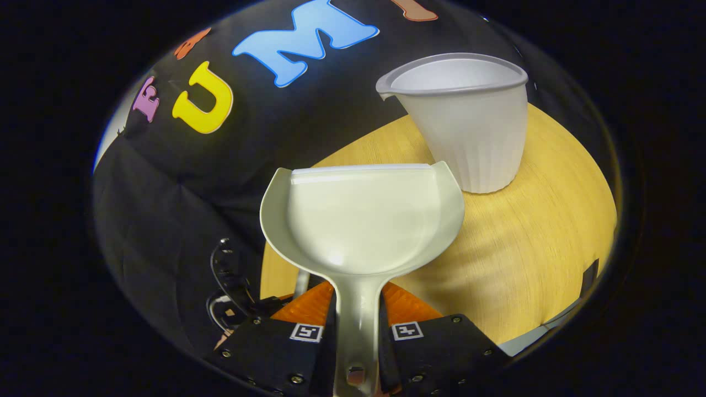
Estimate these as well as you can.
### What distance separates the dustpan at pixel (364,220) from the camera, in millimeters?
Maybe 162 mm.

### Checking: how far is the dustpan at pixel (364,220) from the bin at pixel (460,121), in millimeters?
I get 170 mm.

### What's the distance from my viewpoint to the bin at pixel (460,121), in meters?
It's roughly 0.156 m from the lens.

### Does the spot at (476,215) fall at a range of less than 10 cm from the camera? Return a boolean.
false

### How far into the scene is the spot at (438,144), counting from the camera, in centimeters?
22.9 cm.

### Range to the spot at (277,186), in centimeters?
17.0 cm.

